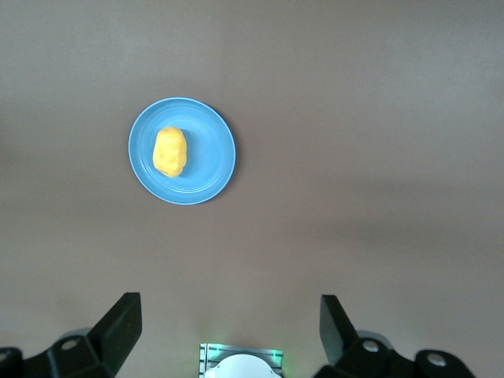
**Question:** how far sideways is the blue plate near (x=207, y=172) from the tool tip
Use centimetres.
**Answer:** Left by 7.4 cm.

**Question:** Report the blue plate's offset above or below the gripper's aim line in the gripper frame. Use centimetres.
**Answer:** Up by 4.4 cm.

**Question:** Forward distance along the gripper's pointing direction, fingertips to the blue plate? Use centimetres.
**Answer:** 43.0 cm.

